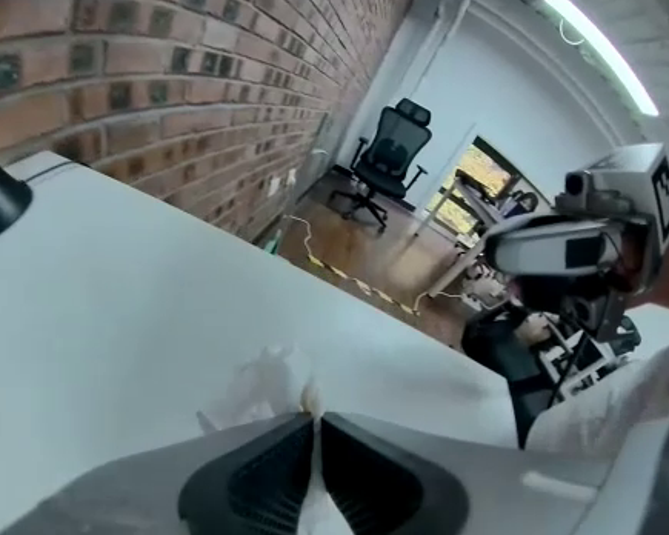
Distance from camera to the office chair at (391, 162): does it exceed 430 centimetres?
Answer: Nope
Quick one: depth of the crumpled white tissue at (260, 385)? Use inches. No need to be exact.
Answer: 4 inches
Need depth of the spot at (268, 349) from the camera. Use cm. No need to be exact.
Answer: 12 centimetres
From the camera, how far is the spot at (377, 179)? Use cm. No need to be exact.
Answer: 203 centimetres
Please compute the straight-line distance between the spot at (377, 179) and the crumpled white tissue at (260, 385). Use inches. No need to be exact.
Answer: 84 inches
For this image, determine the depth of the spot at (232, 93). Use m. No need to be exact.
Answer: 0.48 metres
